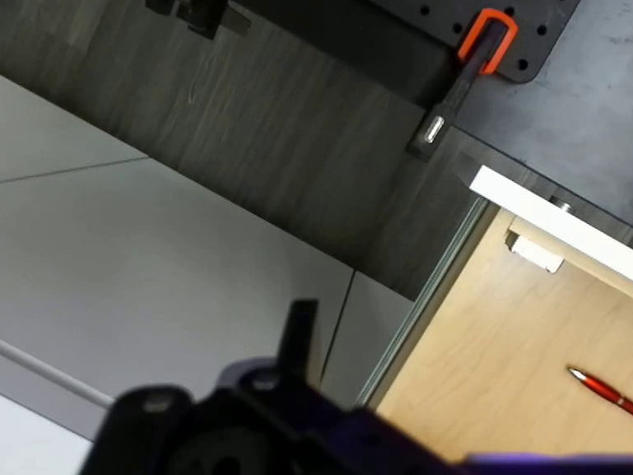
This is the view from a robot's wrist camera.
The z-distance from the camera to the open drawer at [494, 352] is 53.6 centimeters.
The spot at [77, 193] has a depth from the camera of 86.7 centimeters.
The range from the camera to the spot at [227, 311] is 74.9 centimeters.
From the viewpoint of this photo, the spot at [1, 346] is 48.5 centimeters away.
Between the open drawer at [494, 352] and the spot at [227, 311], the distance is 34.4 centimeters.
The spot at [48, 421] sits 43.4 centimeters from the camera.
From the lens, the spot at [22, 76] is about 133.0 centimeters away.
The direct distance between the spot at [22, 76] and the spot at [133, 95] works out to 23.8 centimeters.
